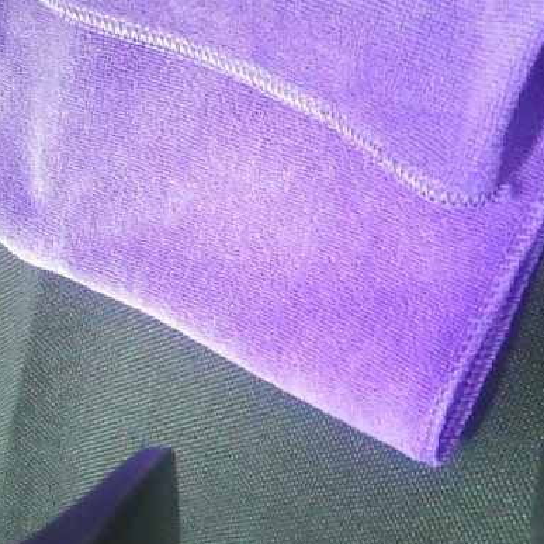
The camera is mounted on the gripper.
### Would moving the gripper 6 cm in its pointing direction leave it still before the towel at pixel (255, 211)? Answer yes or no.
Yes

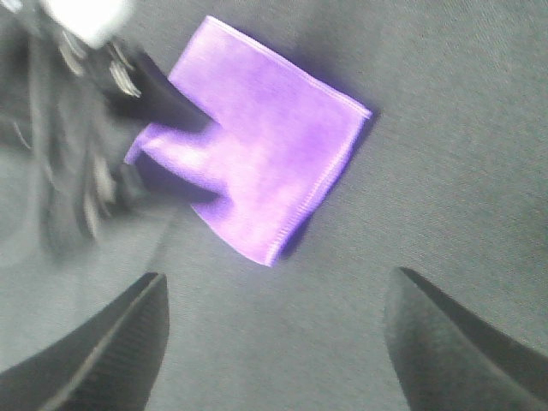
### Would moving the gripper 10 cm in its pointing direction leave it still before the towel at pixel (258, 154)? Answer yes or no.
Yes

